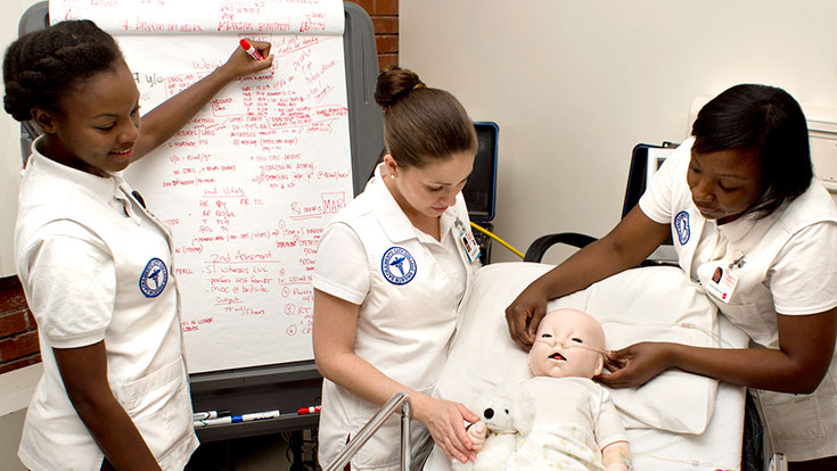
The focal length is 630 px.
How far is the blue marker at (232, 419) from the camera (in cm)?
163.8
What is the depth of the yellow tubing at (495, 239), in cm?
244.4
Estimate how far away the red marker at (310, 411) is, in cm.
169.0
